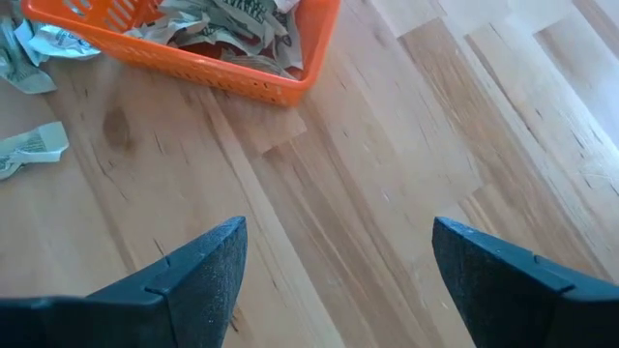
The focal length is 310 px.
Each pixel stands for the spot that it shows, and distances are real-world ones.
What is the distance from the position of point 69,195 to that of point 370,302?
199 mm

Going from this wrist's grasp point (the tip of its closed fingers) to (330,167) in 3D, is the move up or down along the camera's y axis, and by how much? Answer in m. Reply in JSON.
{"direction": "up", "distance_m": 0.023}

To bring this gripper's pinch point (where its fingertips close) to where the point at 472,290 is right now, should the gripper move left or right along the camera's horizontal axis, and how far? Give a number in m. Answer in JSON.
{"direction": "right", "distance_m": 0.032}

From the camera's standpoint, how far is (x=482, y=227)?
0.651ft

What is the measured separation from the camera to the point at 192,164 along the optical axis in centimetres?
20.2

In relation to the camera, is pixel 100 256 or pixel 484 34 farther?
pixel 484 34

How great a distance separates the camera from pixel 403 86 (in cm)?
21.8

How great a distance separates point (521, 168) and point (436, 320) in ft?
0.374

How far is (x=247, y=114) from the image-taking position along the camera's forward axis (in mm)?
210

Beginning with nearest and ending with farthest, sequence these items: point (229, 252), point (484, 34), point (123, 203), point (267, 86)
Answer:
1. point (229, 252)
2. point (267, 86)
3. point (123, 203)
4. point (484, 34)

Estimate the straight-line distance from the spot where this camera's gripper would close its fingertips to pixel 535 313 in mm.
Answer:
58

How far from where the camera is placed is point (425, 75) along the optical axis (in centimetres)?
22.0

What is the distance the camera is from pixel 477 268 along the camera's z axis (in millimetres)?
82

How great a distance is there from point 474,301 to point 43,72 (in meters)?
0.278

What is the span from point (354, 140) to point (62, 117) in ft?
0.639

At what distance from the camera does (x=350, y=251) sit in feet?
0.635

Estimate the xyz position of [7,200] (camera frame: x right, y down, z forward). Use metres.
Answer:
(-0.192, 0.016, 0.194)

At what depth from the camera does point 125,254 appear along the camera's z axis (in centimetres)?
19.0

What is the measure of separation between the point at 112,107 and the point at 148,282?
0.190 m

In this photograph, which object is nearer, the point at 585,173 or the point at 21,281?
the point at 21,281

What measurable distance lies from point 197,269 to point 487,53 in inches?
9.54

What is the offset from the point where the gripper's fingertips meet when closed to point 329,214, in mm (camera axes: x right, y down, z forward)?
(-1, 6, 89)

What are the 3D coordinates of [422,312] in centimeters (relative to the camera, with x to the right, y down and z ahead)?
(6.4, 8.3, 18.7)

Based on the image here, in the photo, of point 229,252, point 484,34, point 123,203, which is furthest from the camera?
point 484,34

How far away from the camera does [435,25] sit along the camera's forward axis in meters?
0.229

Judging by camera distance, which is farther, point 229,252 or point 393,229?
point 393,229

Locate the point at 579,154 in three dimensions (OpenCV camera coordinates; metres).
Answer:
(0.180, -0.014, 0.211)
